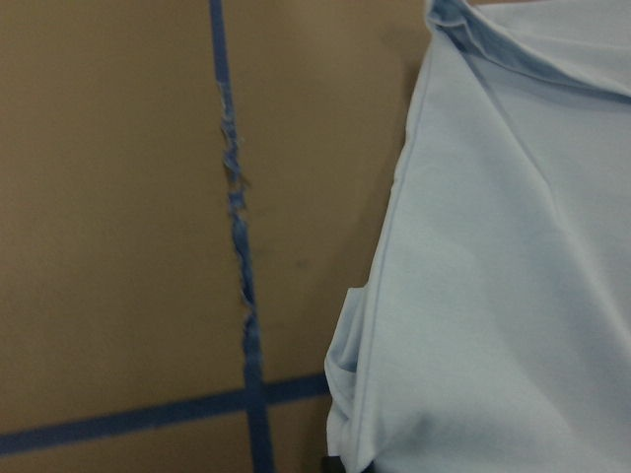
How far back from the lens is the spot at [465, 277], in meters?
0.234 meters.
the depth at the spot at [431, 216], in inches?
9.8 inches.
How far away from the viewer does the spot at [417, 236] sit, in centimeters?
24.1 centimeters.
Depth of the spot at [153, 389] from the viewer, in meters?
0.216 meters.
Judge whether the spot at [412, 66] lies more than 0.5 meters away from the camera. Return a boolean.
False
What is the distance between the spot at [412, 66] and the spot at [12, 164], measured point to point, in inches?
9.9 inches.
